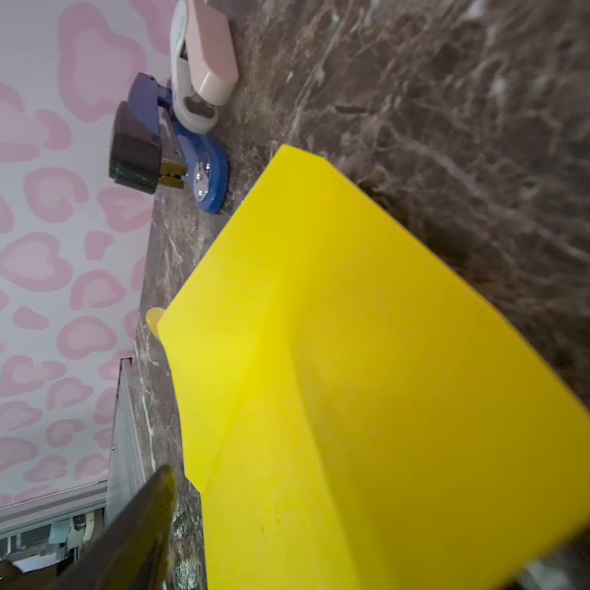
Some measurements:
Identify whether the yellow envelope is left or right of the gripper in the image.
right
